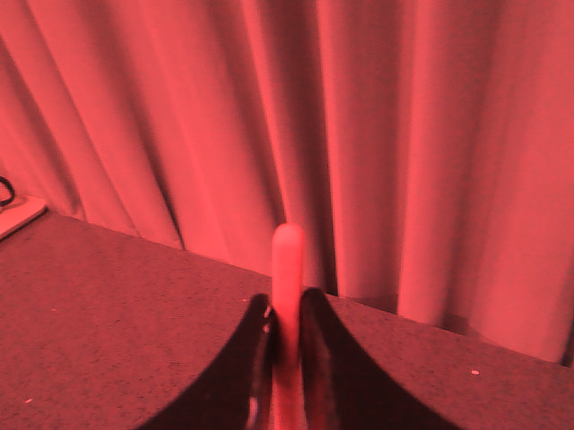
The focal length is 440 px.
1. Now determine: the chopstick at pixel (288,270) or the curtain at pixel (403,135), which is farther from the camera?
curtain
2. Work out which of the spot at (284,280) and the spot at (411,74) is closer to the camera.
spot at (284,280)
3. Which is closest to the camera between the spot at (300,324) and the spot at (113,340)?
spot at (300,324)
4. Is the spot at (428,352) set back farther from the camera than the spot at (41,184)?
No
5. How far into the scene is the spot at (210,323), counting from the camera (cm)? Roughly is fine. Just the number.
60
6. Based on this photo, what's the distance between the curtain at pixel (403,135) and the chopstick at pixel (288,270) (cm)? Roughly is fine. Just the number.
42
